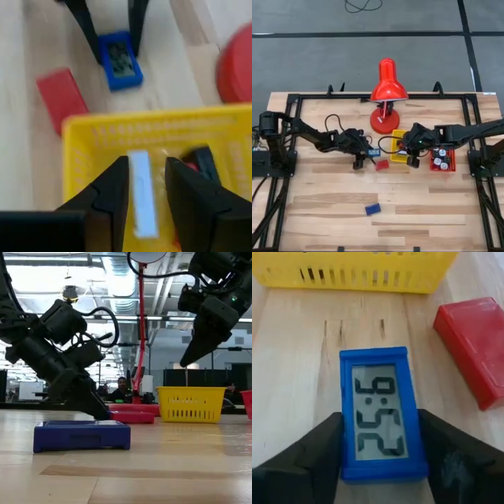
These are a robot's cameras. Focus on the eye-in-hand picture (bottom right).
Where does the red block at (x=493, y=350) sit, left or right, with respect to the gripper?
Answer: Right, as far as I can tell.
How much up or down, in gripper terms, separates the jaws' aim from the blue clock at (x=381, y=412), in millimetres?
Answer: 8 mm up in the tool frame.
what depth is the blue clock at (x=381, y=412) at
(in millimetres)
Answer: Somewhere near 100 mm.
